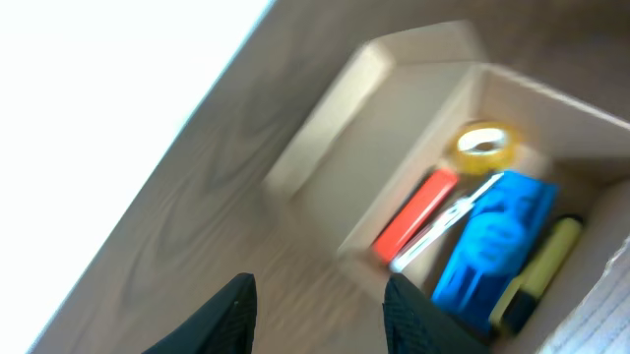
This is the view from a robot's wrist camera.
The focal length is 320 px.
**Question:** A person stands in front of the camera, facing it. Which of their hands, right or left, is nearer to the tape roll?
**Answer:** Left.

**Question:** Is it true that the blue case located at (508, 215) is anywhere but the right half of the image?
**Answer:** No.

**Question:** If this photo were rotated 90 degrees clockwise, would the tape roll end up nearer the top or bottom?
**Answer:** Bottom.

